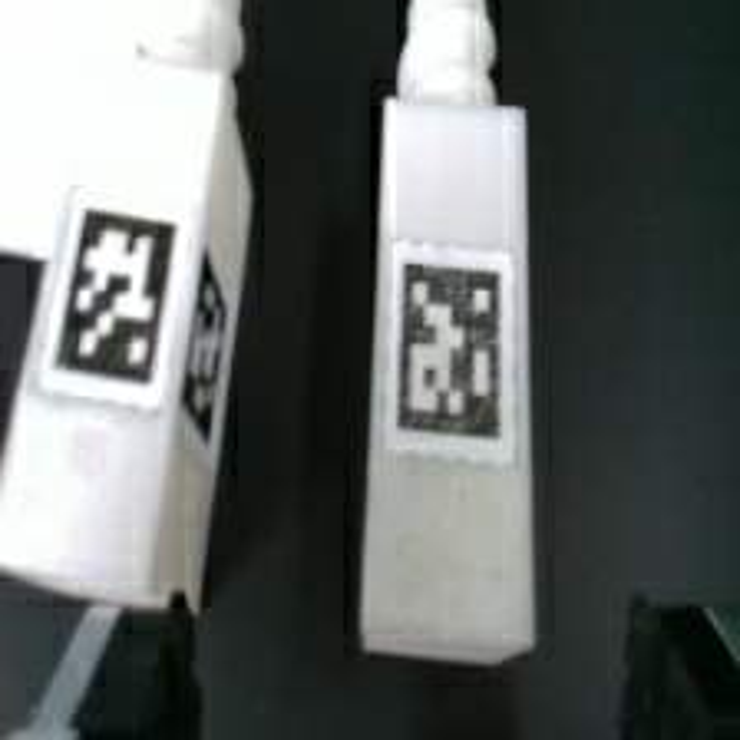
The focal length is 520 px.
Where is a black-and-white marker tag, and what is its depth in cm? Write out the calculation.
Pixel: (450, 374)
Endpoints: (391, 351), (513, 351)
Span in pixels = 513 - 391 = 122 px
True span ≈ 2.3 cm
Distance from the camera = focal length × true span / span in pixels = 520 × 2.3 / 122 = 9.8 cm
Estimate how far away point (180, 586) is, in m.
0.10
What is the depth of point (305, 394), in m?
0.13
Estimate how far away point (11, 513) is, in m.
0.09
